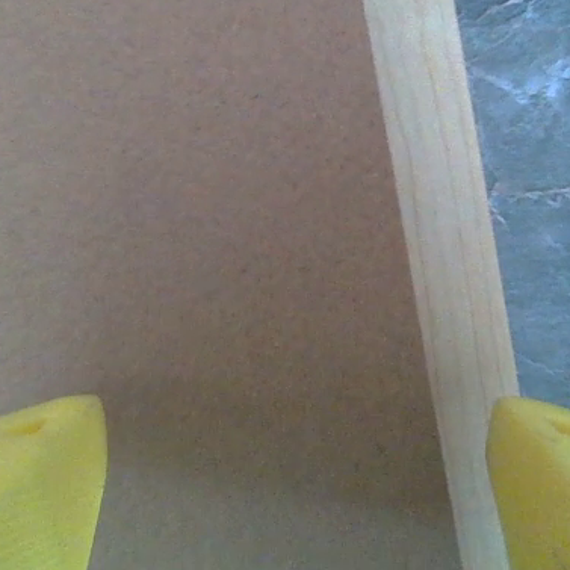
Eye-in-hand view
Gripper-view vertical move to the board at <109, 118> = up
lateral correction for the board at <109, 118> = left
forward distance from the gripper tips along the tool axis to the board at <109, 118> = 46 mm
